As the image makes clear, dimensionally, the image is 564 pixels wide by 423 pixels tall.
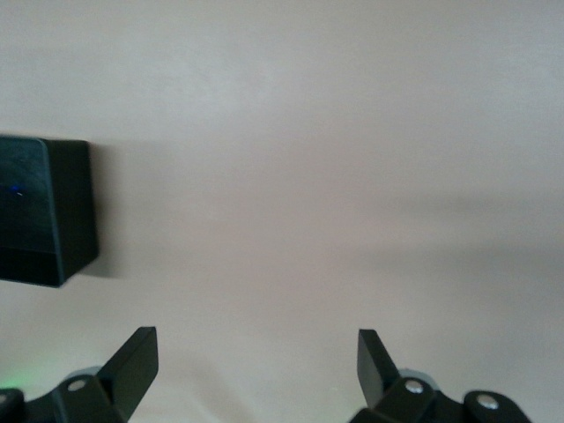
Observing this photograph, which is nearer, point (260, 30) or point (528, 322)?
point (260, 30)

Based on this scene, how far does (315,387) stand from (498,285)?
1.212 ft

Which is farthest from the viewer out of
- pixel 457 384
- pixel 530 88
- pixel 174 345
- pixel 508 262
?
pixel 174 345

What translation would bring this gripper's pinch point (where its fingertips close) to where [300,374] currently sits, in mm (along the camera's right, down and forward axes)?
(41, 248, 480)

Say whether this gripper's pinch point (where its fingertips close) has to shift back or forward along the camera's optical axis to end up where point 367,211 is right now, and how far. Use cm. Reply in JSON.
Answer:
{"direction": "forward", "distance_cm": 38.0}

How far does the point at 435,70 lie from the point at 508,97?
4.24 inches

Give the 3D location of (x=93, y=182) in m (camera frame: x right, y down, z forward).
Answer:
(-0.342, -0.054, 0.609)

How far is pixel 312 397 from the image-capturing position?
0.652m

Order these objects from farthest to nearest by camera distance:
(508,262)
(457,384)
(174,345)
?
(174,345) > (457,384) > (508,262)

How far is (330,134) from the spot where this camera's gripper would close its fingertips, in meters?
0.410

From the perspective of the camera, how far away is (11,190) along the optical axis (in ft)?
2.030

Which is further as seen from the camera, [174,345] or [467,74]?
[174,345]

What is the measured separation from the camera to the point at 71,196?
0.555 m

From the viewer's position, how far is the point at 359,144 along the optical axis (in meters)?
0.519

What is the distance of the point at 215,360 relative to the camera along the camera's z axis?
66.7cm

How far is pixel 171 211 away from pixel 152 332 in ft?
1.572

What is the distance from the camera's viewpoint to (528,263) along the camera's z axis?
0.525 meters

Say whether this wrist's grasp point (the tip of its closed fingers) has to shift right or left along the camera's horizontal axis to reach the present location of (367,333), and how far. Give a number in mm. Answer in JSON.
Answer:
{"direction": "right", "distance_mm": 48}

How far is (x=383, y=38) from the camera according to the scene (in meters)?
0.478

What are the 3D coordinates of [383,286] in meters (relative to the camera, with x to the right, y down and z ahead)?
(0.167, 0.124, 0.572)

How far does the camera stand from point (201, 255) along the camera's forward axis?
2.006 ft

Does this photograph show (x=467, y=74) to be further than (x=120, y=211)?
No

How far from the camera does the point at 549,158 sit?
482mm

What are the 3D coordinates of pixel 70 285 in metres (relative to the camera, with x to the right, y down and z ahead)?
(-0.429, 0.145, 0.677)

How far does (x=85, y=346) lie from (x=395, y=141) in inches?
28.78

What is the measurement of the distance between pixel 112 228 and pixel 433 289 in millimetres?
575

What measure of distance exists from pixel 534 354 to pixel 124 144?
77.3 centimetres
